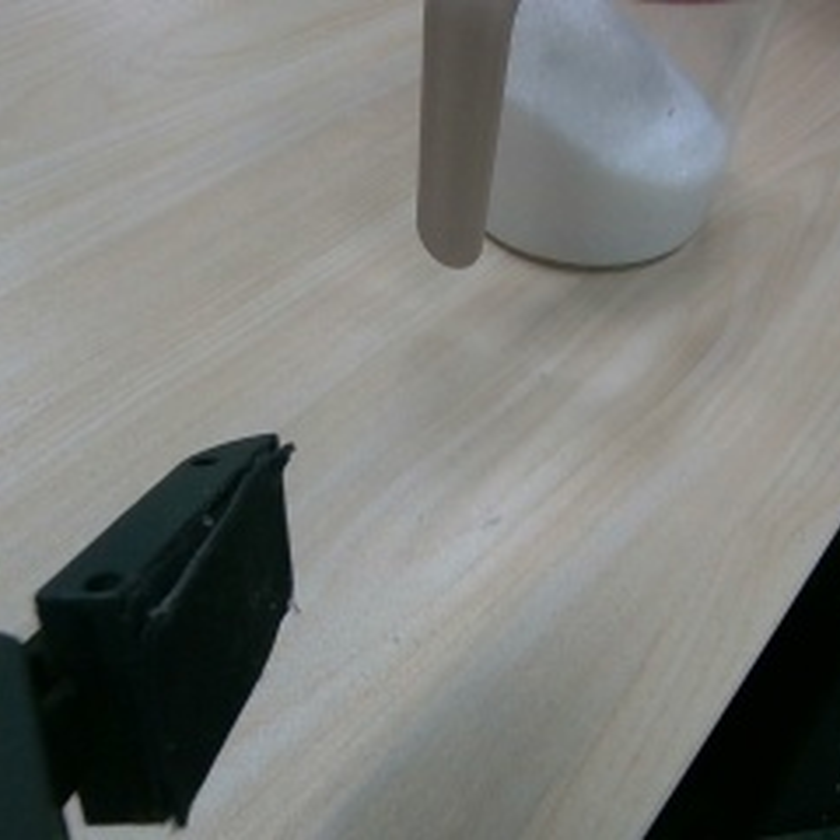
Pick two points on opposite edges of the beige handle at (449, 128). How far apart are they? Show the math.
Real span ≈ 1.5 cm
Opposite edges: (421, 124), (494, 135)
Span in the image = √((494 - 421)² + (135 - 124)²) = 74 px
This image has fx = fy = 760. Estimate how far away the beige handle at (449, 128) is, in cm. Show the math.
Depth = focal length · real span / span in the image = 760 · 1.5 / 74 = 15.4 cm
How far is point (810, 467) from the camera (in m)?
0.181
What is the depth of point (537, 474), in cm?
17.4
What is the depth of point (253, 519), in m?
0.086
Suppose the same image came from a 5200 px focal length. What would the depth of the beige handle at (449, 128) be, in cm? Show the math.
Depth = focal length · real span / span in the image = 5200 · 1.5 / 74 = 105.4 cm
